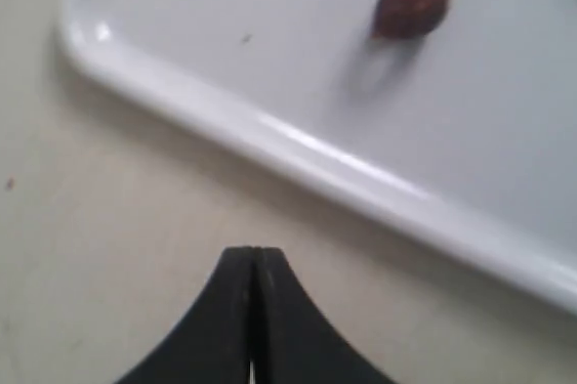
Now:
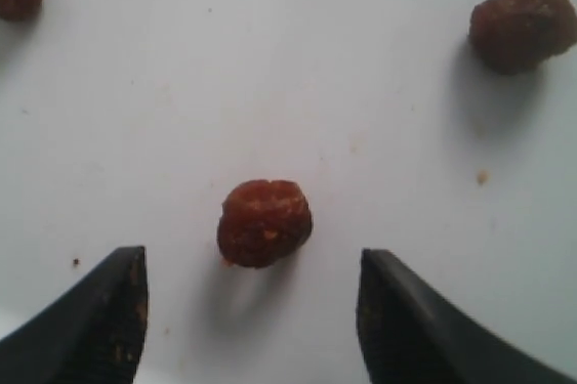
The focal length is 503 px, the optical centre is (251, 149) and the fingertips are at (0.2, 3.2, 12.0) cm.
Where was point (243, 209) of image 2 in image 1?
out of view
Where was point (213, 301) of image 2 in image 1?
[352, 74]
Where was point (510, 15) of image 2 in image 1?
out of view
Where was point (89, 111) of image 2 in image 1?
out of view
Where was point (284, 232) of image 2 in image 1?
[430, 8]
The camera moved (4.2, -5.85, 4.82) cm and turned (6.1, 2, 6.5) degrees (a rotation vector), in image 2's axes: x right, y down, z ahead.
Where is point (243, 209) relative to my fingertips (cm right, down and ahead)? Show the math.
Match in image 1: out of view, so can't triangulate
Depth ~ 13.3 cm
Right of the camera = (x - centre x) * depth / focal length = (243 - 251) * 13.3 / 503 = -0.2 cm
Down from the camera = (y - centre y) * depth / focal length = (209 - 149) * 13.3 / 503 = 1.6 cm
Offset = (right, down, depth) - fingertips = (-0.2, 1.6, 13.3) - (0.2, 3.2, 12.0) = (-0.4, -1.6, 1.3) cm
Between the fingers? no
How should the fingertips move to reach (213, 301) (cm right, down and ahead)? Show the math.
Match in image 1: (352, 74)
Lens distortion: small
Without the rotation = (352, 74) rotated by (-6.1, -2, -6.5) degrees = (327, 119)
Parallax in y = 119 - 301 = -182 px
Pixels from centre = 119 - 149 = -30 px
Depth = (focal length * move down - pixels from centre * move ahead) / parallax = (503 * (-5.85) - (-30) * 4.82) / (-182) = (-2942.55 - (-144.6)) / (-182) = -2797.95 / (-182) = 15.4 cm
Right of the camera = (x - centre x) * depth / focal length = (213 - 251) * 15.4 / 503 = -1.2 cm
Down from the camera = (y - centre y) * depth / focal length = (301 - 149) * 15.4 / 503 = 4.7 cm
Offset = (right, down, depth) - fingertips = (-1.2, 4.7, 15.4) - (0.2, 3.2, 12.0) = (-1.4, 1.5, 3.4) cm
Between the fingers? no
